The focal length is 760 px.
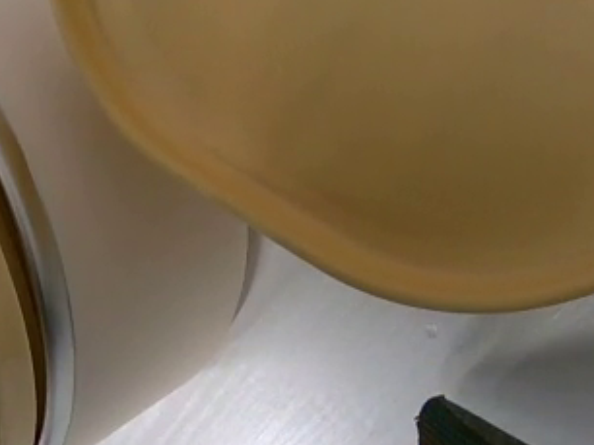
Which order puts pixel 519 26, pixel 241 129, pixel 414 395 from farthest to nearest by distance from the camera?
pixel 414 395, pixel 241 129, pixel 519 26

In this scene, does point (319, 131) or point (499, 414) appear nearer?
point (319, 131)

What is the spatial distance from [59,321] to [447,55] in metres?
0.08

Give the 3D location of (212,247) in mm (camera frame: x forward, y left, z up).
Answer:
(155, 17, -5)

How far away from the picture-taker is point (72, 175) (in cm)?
12.5

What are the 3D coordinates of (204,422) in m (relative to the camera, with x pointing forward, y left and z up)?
(0.198, 0.025, -0.053)

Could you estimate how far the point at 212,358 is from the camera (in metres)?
0.19

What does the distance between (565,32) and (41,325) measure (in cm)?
9.0

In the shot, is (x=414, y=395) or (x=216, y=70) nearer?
(x=216, y=70)

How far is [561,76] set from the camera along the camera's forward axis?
8.3cm

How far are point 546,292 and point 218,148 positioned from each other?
0.159 feet

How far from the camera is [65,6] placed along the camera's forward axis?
0.12 m

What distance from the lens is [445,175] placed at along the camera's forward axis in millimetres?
93

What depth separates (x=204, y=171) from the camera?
11.0 cm

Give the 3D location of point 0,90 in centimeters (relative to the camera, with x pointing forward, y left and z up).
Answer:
(12.0, 4.7, 2.1)

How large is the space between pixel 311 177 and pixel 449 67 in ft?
0.08

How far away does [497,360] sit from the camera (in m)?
0.15

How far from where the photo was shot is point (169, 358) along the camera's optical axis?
0.514 ft

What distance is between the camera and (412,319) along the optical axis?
6.15 inches

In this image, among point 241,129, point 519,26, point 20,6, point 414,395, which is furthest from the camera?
point 414,395

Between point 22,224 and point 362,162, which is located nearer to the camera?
point 362,162

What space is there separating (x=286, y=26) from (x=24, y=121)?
4.8cm
